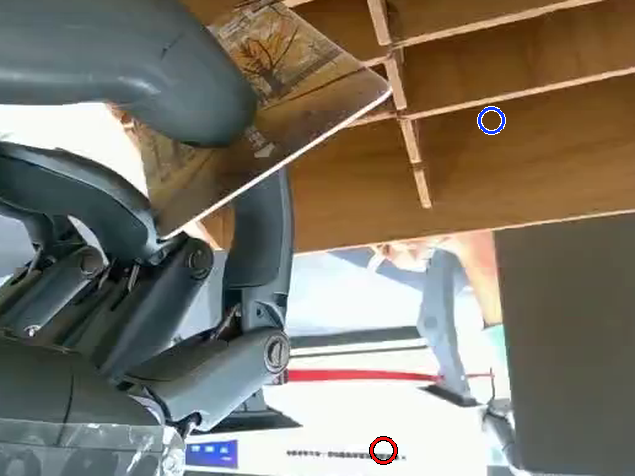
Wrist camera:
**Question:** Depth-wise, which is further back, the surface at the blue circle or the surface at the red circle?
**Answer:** That would be the surface at the red circle.

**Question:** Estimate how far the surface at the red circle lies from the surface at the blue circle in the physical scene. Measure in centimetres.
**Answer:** The distance is about 773.0 cm.

